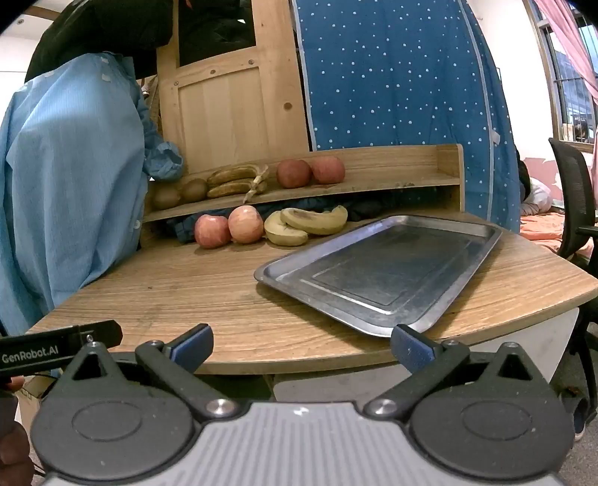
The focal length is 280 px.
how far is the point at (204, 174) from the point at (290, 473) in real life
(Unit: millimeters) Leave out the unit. 611
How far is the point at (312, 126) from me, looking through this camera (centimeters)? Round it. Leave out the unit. 56
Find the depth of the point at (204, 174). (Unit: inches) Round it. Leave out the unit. 22
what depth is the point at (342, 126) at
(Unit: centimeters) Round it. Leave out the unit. 56
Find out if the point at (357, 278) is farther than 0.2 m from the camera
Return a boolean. True
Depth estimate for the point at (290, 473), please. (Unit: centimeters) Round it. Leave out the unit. 4
